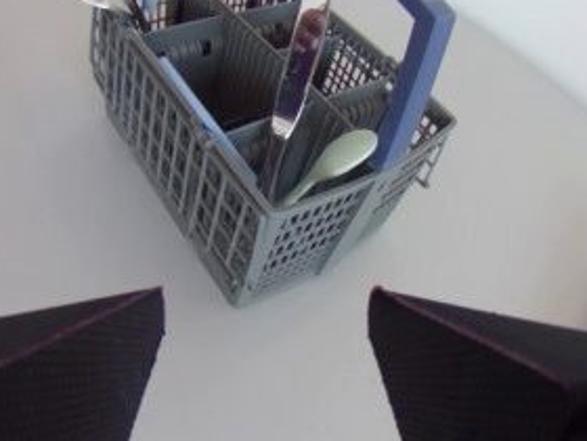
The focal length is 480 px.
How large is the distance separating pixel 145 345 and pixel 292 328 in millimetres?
217

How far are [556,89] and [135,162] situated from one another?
581mm

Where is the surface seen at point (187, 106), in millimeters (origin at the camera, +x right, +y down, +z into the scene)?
(-55, -59, 240)

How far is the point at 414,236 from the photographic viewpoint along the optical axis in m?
0.379

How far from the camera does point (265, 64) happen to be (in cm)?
29.0

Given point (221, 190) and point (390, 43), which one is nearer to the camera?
point (221, 190)

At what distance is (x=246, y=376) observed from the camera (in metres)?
0.283

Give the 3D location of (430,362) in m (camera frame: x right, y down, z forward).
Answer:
(0.025, 0.026, 0.081)

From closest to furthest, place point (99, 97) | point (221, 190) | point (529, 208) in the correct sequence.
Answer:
point (221, 190) → point (99, 97) → point (529, 208)

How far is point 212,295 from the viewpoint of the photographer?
0.309 m

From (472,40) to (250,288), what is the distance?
519 mm

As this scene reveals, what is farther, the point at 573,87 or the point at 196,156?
the point at 573,87

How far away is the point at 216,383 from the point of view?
0.277 m

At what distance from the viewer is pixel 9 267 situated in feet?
0.916

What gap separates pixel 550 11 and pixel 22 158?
26.64 inches

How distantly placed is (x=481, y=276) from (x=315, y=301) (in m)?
0.147

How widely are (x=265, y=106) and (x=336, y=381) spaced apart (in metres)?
0.184

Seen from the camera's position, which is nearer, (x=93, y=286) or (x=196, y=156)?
(x=196, y=156)

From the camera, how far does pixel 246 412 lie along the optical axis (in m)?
0.270

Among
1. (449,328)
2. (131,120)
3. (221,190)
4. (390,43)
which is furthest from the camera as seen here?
(390,43)

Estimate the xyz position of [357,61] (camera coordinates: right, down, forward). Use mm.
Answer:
(46, -111, 320)

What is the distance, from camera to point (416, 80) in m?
0.199

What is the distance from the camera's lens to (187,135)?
0.819ft
